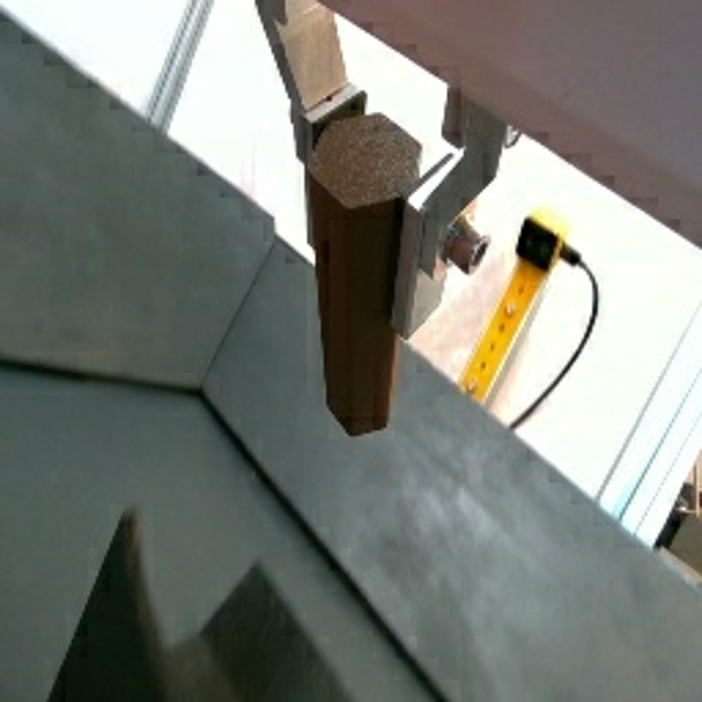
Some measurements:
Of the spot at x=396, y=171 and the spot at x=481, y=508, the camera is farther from the spot at x=481, y=508.
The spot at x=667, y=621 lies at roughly 13.2 inches from the camera.
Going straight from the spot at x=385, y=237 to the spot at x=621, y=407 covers 18.3 inches.
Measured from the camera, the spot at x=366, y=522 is 14.7 inches away.
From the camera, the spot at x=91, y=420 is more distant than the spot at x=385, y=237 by 7.8 inches.
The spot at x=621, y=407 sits 18.5 inches from the camera.
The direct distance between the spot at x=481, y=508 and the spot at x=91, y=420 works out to 12.7 inches.
